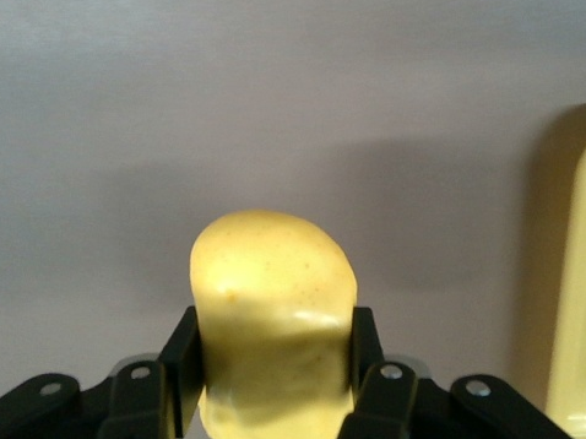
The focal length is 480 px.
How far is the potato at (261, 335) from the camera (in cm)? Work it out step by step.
True span: about 4.4 cm
Opposite edges: (200, 335), (351, 335)
Span in pixels = 351 - 200 = 151 px
Distance = focal length * true span / span in pixels = 480 * 4.4 / 151 = 14.0 cm
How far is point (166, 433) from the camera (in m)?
0.089
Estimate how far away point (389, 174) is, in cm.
25.3
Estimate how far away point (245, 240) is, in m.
0.140
